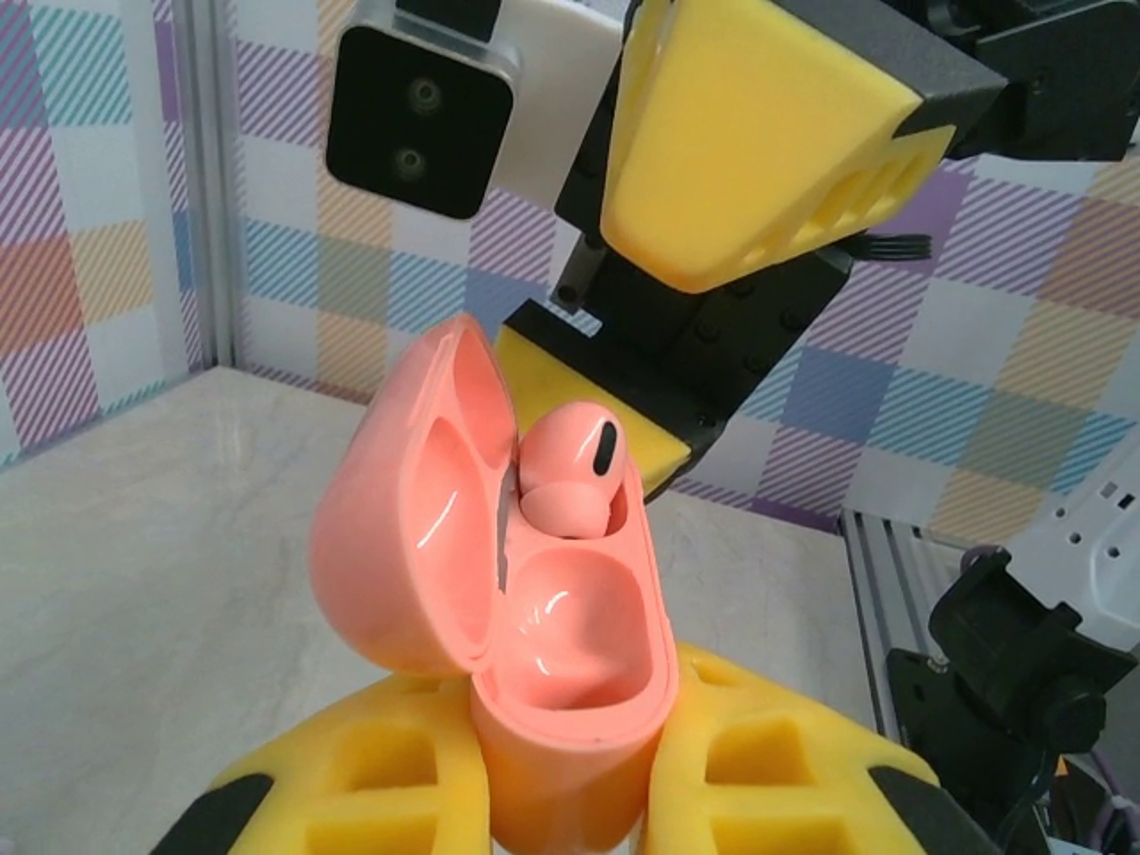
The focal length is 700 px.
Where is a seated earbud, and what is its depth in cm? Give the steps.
Location: (572, 455)
Endpoints: (572, 403), (572, 537)
Size in pixels = 537 − 403 = 134 px
Actual size ≈ 1.9 cm
Depth = focal length × actual size ÷ size in pixels = 700 × 1.9 ÷ 134 = 9.9 cm
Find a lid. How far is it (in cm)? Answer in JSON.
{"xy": [405, 526], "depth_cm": 5.9}
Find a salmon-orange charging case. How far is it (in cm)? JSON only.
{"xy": [414, 588], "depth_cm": 5.8}
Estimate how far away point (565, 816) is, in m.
0.070
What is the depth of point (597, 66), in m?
0.157
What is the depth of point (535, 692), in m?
0.073
